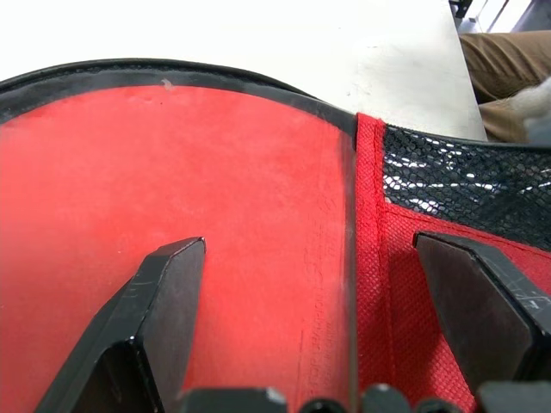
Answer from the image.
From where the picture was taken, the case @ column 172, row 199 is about 11.8 centimeters away.
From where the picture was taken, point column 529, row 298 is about 6.3 centimeters away.
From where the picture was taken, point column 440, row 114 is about 19.1 centimeters away.
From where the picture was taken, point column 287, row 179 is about 12.7 centimeters away.
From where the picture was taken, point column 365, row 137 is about 14.0 centimeters away.
